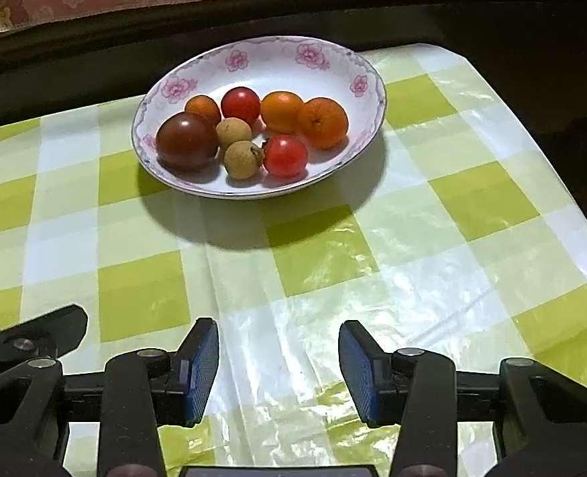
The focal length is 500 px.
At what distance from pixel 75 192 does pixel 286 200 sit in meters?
0.161

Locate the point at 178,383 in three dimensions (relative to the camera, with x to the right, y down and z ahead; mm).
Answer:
(-23, 30, 97)

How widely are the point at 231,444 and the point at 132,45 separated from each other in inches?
12.87

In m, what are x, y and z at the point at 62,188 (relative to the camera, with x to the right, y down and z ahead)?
(-0.177, -0.037, 0.352)

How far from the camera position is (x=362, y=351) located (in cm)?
11.4

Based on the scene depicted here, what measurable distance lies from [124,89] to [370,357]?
0.383 m

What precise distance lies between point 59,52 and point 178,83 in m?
0.128

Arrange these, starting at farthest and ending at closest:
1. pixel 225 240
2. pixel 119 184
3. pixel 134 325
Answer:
pixel 119 184, pixel 225 240, pixel 134 325

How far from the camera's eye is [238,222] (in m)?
0.317

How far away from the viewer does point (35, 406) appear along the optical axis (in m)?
0.071

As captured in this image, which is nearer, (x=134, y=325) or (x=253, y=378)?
(x=253, y=378)

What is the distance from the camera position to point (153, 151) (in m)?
0.334

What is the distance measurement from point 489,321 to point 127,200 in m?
0.250

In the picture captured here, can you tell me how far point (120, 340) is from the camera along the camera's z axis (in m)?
0.266

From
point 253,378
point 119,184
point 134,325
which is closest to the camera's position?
point 253,378

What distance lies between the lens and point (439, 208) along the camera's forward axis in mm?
305

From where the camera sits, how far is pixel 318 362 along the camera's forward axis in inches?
9.79

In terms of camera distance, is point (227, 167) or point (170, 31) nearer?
point (227, 167)

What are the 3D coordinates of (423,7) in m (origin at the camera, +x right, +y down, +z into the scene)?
(0.116, -0.201, 0.393)

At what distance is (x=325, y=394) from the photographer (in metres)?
0.237

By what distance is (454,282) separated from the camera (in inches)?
10.61

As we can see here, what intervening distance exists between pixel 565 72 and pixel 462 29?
143 mm

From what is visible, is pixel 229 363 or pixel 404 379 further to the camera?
pixel 229 363
